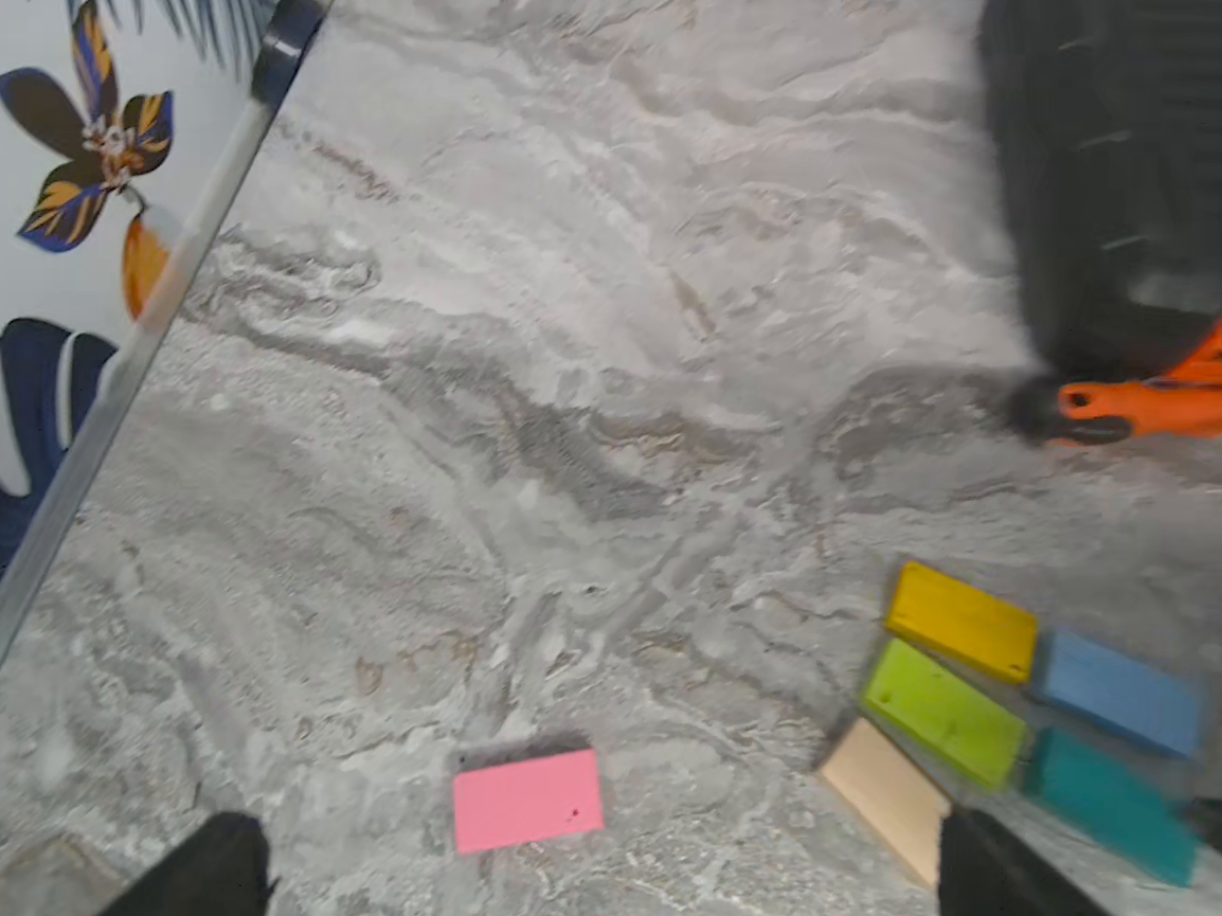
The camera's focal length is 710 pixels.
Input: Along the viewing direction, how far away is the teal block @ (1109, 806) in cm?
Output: 29.3 cm
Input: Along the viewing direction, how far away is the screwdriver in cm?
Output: 35.3 cm
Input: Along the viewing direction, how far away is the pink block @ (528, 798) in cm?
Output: 29.4 cm
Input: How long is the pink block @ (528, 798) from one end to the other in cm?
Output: 6.1 cm
